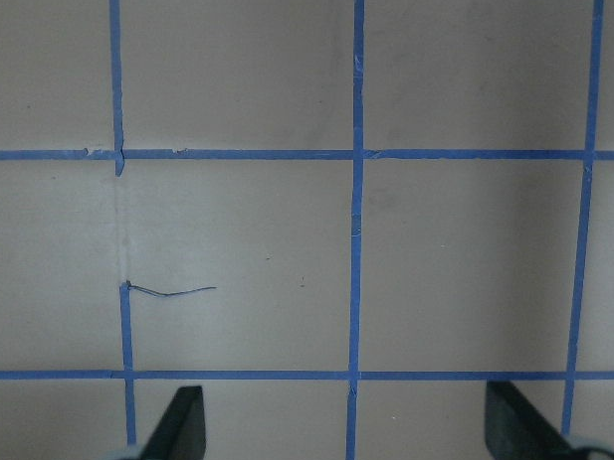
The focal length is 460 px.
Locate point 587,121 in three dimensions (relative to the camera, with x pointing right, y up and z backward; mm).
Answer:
(289, 112, -467)

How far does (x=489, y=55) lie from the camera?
0.459 metres

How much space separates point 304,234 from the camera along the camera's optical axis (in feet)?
1.597

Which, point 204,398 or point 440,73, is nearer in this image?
point 440,73

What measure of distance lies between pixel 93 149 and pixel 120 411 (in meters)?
0.289

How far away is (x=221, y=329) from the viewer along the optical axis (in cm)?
50.2

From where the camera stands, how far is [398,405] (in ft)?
1.681

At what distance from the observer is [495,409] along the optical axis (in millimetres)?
139

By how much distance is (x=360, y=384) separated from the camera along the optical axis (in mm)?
510

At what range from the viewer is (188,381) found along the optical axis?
510mm

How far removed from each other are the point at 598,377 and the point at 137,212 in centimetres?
53.3

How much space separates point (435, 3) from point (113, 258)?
1.385 ft

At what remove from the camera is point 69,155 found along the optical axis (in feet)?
1.565

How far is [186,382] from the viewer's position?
510mm

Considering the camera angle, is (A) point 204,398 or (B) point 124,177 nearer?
(B) point 124,177

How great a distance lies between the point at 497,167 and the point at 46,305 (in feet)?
1.645

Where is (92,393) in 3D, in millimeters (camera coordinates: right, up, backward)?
(-238, -182, -513)

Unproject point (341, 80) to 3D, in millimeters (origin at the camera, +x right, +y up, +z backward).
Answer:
(35, 151, -464)

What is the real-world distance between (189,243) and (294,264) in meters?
0.113

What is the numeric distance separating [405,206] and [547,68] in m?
0.199
